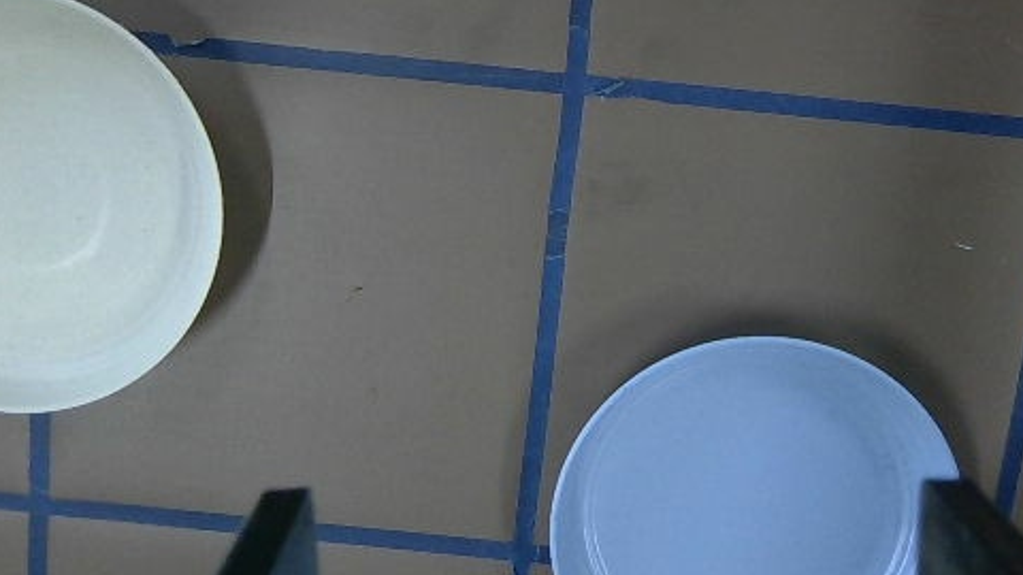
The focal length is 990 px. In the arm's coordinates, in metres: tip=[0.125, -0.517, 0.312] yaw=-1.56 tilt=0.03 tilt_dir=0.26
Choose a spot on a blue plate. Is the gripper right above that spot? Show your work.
Blue plate: at (738, 499)
Going straight down, the gripper lands at: (568, 212)
Error right in the image ≈ 0.082 m
Error up in the image ≈ -0.148 m
Image right, in the arm's axes = (cos(yaw), sin(yaw)) = (cos(-1.56), sin(-1.56)) = (0.011, -1.000)
Image up, in the arm's axes = (-sin(yaw), cos(yaw)) = (1.000, 0.011)
Move = error right × image right + error up × image up = 0.082 × (0.011, -1.000) + (-0.148) × (1.000, 0.011) = (-0.147, -0.084) m
Goal = tip + move = (0.125, -0.517) + (-0.147, -0.084) = (-0.022, -0.601) m
Length of the move = √((-0.147)² + (-0.084)²) = 0.169 m
Lined up (within 0.02 m)? 0.169 ≥ 0.02, so no
